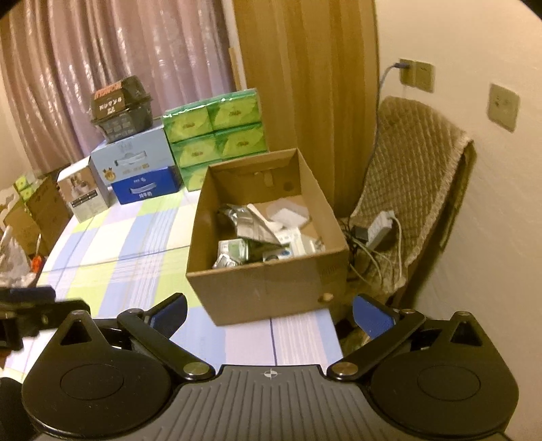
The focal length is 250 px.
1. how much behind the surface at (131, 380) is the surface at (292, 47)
0.620 metres
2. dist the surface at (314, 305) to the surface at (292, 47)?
0.779 metres
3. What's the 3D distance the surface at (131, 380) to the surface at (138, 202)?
0.813 metres
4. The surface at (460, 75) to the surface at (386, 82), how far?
0.371 metres
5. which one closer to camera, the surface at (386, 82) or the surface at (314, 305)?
the surface at (314, 305)
